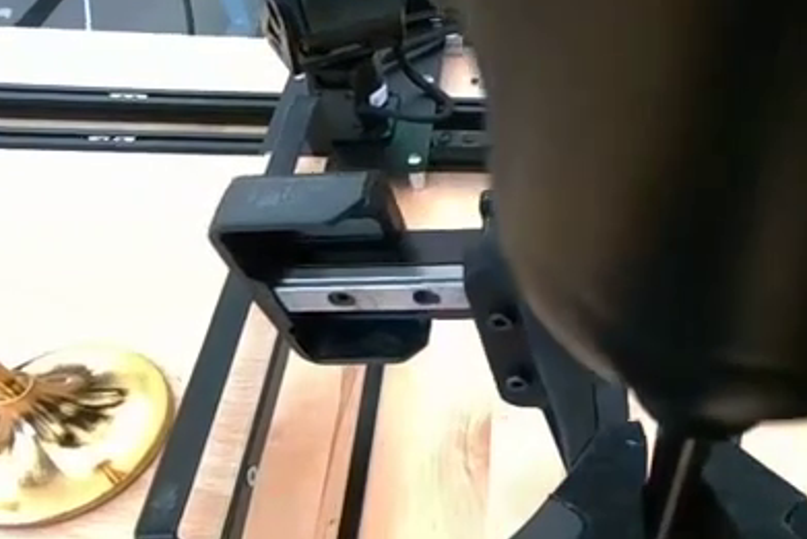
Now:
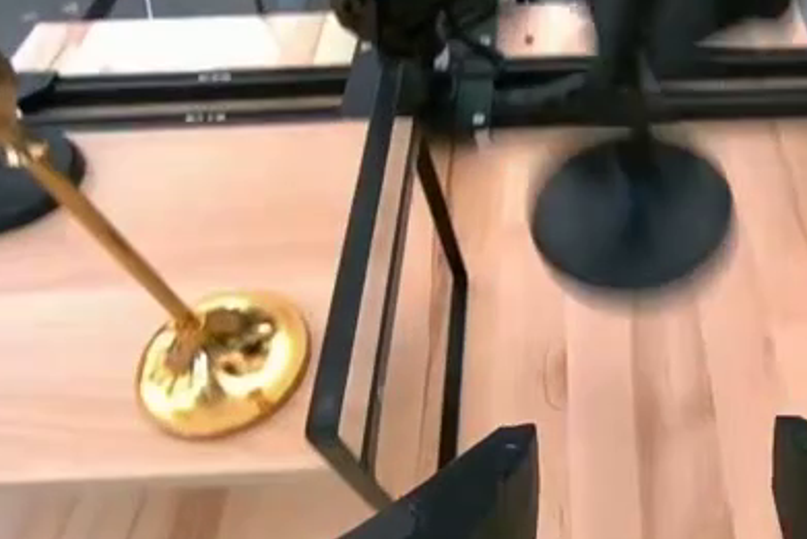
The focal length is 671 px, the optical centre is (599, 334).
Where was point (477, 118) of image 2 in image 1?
[413, 160]
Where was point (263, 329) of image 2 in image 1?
[107, 395]
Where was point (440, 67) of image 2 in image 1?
[376, 103]
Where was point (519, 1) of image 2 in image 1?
[463, 42]
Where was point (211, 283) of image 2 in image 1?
[65, 335]
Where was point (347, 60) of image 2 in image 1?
[279, 89]
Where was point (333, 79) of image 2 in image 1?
[260, 108]
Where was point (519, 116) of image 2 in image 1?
[459, 161]
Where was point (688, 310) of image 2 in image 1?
hidden
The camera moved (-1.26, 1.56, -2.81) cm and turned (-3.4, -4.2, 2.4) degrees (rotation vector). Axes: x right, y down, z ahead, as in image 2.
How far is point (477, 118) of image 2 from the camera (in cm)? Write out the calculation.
Match in image 1: (413, 160)
Lens distortion: small
Without the rotation = (413, 160) rotated by (3.4, 4.2, -2.4) degrees = (454, 127)
Shift in x = 454 - 477 = -23 px
Pixels from centre = 454 - 599 = -145 px
Depth = (focal length * move right - pixels from centre * move ahead) / shift = (671 * (-1.26) - (-145) * (-2.81)) / (-23) = (-845.46 - 407.45) / (-23) = -1252.91 / (-23) = 54.5 cm
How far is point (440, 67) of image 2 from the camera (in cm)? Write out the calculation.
Match in image 1: (376, 103)
Lens distortion: small
Without the rotation = (376, 103) rotated by (3.4, 4.2, -2.4) degrees = (415, 72)
Shift in x = 415 - 440 = -25 px
Pixels from centre = 415 - 599 = -184 px
Depth = (focal length * move right - pixels from centre * move ahead) / shift = (671 * (-1.26) - (-184) * (-2.81)) / (-25) = (-845.46 - 517.04) / (-25) = -1362.5 / (-25) = 54.5 cm
